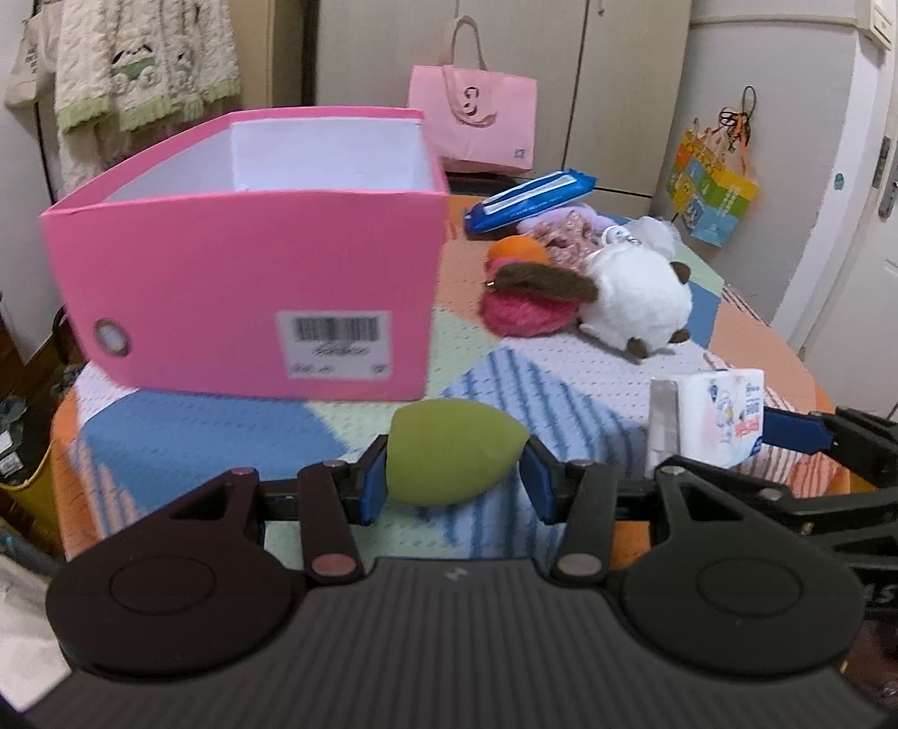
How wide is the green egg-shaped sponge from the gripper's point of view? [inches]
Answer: 1.9 inches
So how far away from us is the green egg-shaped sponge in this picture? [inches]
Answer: 5.6 inches
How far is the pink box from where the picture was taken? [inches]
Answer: 6.0 inches
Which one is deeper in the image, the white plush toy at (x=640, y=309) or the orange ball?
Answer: the orange ball
